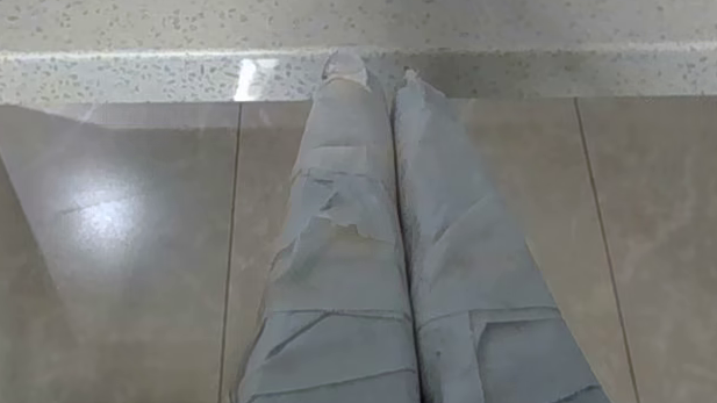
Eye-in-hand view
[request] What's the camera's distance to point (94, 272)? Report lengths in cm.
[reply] It's 121.8 centimeters away.
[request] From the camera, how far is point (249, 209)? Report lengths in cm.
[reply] About 126.5 centimeters from the camera.
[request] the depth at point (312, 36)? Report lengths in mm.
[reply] Maybe 331 millimeters.
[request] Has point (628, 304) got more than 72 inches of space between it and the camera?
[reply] Nope
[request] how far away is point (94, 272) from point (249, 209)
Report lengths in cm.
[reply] I'd say 27.3 centimeters.
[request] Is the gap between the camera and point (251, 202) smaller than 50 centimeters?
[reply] Nope
